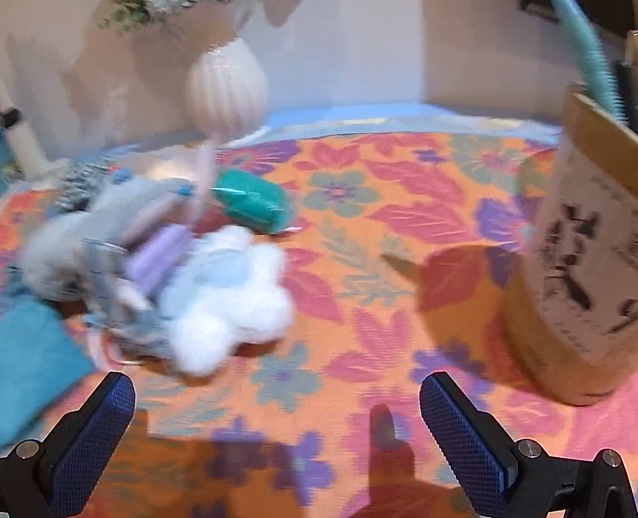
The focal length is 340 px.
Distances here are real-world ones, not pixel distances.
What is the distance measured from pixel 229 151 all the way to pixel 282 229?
0.512 ft

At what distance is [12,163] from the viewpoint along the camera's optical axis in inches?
15.64

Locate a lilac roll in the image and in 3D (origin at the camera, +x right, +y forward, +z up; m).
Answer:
(157, 257), at (-0.075, 0.147, 0.001)

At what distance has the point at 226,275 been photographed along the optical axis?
5.96 inches

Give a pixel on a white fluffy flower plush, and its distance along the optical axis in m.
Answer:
(232, 299), 0.146 m

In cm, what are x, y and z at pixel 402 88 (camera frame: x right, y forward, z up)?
(11.8, 41.3, 23.0)

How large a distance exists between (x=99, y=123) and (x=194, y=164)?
12.74 inches

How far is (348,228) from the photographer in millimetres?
228

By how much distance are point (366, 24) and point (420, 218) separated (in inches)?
11.53

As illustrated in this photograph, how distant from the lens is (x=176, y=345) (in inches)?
5.35

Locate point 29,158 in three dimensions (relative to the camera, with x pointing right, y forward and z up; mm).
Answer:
(-446, 375, 171)

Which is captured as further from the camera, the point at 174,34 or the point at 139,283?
the point at 174,34

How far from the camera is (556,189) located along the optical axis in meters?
0.107

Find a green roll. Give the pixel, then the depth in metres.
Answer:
(251,200), 0.214 metres

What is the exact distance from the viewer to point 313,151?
1.015 ft

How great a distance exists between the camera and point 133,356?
0.538ft

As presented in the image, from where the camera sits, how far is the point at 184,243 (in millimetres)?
159

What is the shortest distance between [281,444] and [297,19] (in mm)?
437

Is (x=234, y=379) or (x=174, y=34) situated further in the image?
(x=174, y=34)

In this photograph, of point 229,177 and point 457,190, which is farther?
point 457,190

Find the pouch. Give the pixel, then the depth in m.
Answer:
(12, 377), 0.134 m

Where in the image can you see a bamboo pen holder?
[615, 266]
